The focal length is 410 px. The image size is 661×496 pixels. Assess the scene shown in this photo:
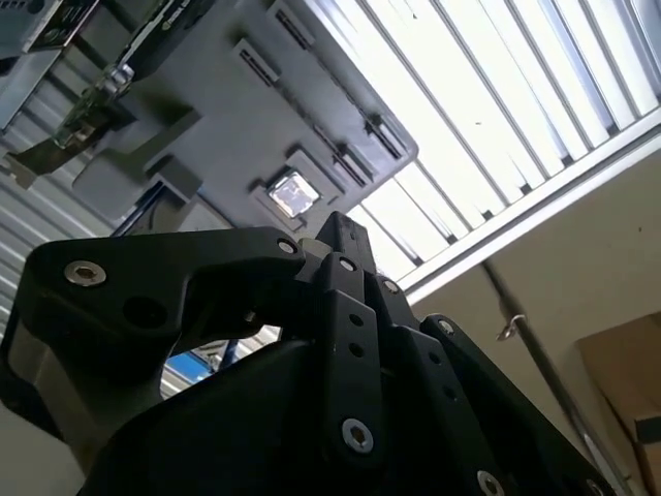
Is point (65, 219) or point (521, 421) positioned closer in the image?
point (521, 421)

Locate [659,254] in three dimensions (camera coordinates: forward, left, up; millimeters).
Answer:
(1118, -912, -20)

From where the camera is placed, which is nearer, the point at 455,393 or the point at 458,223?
the point at 455,393

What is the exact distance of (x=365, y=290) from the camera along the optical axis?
12.3 centimetres

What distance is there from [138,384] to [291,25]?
276mm

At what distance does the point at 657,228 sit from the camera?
1.10m

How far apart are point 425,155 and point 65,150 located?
27.0cm

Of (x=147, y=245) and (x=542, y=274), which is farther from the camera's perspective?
(x=542, y=274)

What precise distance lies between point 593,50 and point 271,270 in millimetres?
335

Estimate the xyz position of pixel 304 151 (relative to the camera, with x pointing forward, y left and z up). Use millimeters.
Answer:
(337, 21, 79)

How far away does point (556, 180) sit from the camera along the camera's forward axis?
0.36 metres

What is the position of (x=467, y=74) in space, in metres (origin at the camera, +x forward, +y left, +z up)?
(0.318, -0.108, 0.135)

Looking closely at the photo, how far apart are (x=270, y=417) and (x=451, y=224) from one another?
1.140 feet

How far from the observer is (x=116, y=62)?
0.799 feet

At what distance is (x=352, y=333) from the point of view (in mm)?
86

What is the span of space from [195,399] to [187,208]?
29.4 centimetres

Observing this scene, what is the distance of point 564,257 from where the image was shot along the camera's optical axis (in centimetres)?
111.4

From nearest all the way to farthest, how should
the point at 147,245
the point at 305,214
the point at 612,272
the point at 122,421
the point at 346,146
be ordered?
the point at 122,421 → the point at 147,245 → the point at 346,146 → the point at 305,214 → the point at 612,272

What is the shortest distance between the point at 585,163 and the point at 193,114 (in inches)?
13.10

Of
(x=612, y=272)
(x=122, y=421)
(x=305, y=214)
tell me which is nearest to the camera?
(x=122, y=421)

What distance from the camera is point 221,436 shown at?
6.0 cm

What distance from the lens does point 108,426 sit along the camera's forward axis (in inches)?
2.42

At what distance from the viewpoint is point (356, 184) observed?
35.3 centimetres
